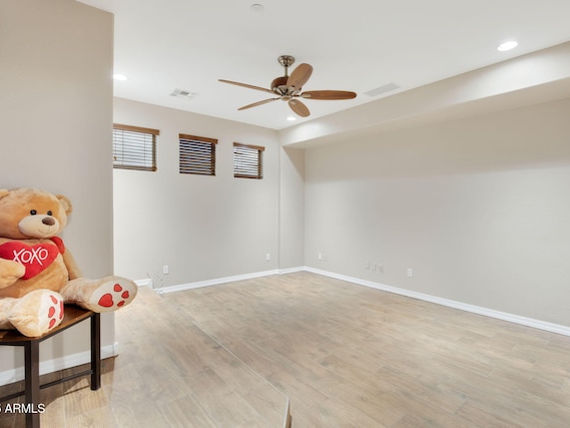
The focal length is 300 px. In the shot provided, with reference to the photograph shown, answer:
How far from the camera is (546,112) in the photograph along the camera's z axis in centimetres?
324

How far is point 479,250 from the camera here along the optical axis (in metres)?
3.77

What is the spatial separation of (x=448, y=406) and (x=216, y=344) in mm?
1902

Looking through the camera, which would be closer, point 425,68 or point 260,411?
point 260,411

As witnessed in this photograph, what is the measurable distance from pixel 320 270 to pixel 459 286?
8.45 ft

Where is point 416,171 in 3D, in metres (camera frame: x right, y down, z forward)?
(1.95, -0.62, 4.42)

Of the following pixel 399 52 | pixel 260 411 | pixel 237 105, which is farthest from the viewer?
pixel 237 105

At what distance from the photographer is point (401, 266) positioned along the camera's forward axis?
4598 millimetres

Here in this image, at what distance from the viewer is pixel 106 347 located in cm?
244

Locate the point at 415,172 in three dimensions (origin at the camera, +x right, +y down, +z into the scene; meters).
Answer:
(1.94, -0.61, 4.43)

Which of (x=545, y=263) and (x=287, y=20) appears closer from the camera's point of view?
(x=287, y=20)

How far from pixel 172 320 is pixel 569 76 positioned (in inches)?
177

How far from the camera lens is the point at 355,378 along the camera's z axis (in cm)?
233

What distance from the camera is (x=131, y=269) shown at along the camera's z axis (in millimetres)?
4422

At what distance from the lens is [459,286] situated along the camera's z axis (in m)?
3.94

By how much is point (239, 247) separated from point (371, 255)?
229 centimetres

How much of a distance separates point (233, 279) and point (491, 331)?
380 centimetres

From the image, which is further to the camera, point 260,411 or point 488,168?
point 488,168

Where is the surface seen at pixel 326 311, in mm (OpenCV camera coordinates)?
(528, 1238, 3840)

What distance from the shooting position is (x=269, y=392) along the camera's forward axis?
6.86 ft

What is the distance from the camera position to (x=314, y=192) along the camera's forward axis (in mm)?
6059

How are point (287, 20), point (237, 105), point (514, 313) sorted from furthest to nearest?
point (237, 105)
point (514, 313)
point (287, 20)

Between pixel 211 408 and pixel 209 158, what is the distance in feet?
12.8
